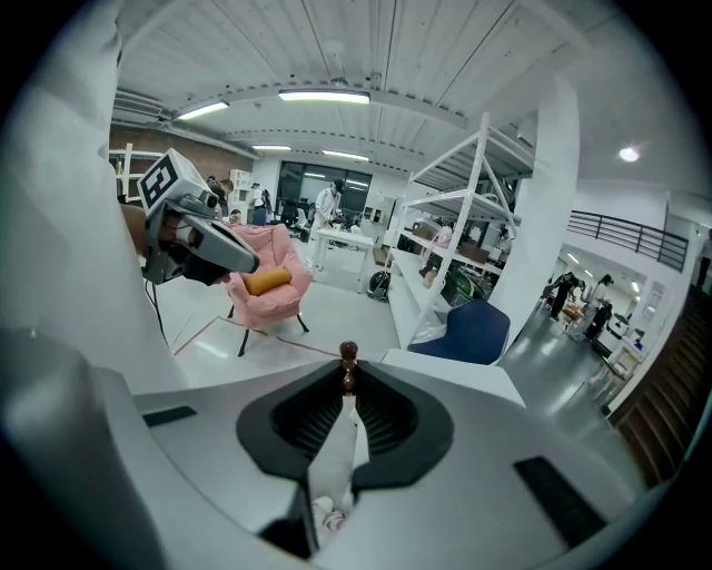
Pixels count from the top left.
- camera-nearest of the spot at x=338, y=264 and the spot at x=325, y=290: The spot at x=325, y=290.
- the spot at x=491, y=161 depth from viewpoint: 1.0 m.
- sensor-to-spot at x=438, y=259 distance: 1.8 m.
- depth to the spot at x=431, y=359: 0.7 m.
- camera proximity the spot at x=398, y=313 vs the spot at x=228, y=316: The spot at x=228, y=316.
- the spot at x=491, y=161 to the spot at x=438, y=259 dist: 1.1 m.
